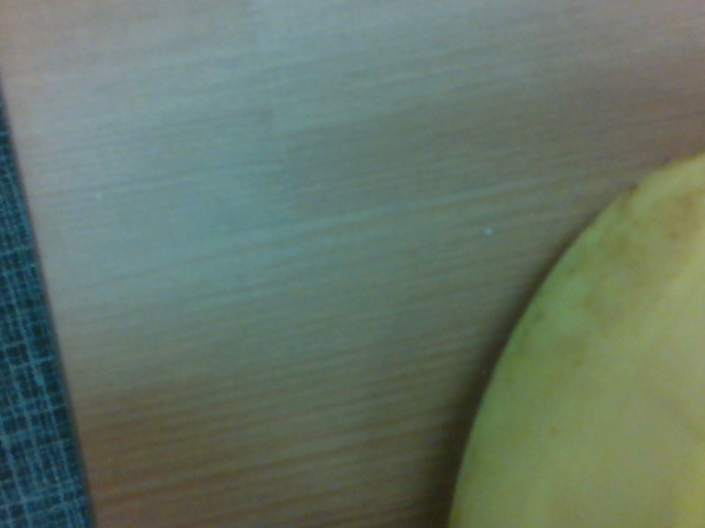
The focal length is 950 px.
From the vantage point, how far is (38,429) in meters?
0.554

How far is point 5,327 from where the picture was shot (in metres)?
0.545

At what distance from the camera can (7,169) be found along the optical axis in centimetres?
53.2

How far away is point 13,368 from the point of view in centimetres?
54.9
